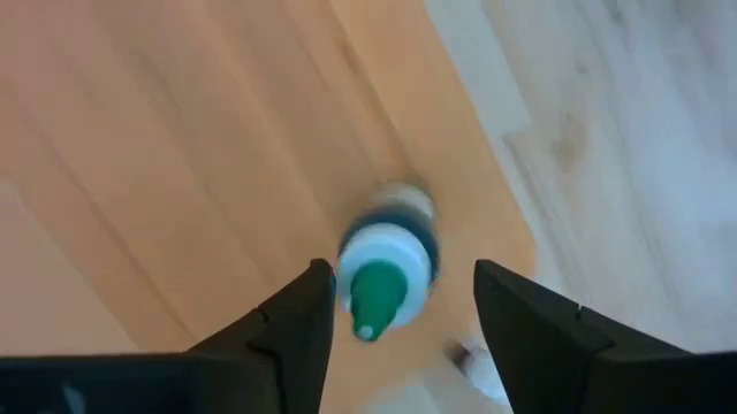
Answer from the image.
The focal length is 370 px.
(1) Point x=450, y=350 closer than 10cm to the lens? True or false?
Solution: False
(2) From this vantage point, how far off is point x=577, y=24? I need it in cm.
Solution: 22
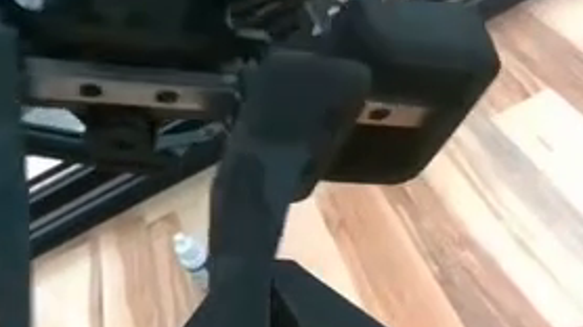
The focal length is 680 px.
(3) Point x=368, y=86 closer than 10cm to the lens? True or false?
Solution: False
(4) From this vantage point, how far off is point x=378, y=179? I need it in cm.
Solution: 22
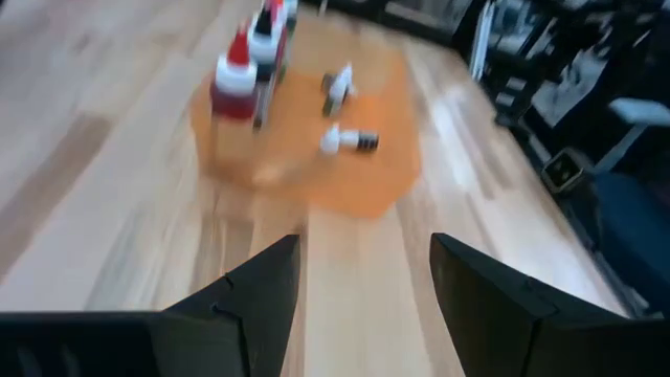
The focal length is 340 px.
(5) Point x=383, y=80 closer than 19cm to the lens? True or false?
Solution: False
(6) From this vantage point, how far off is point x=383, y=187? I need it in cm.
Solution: 27
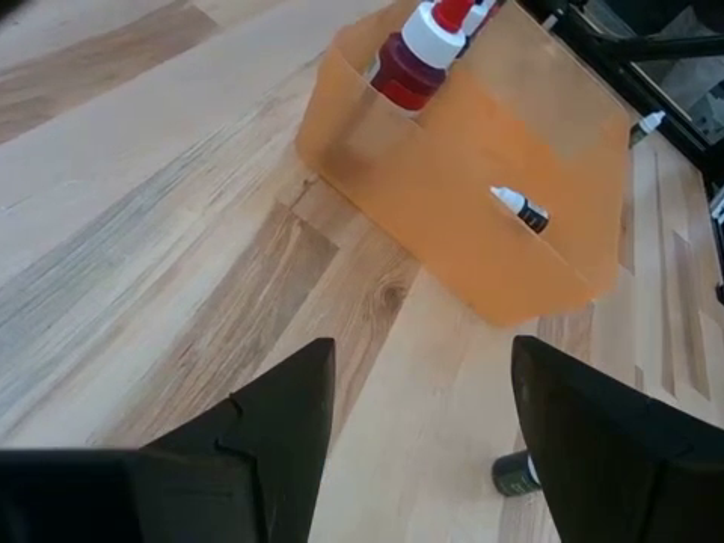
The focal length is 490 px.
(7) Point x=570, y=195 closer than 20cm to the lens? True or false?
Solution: False
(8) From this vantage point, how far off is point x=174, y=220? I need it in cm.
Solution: 22
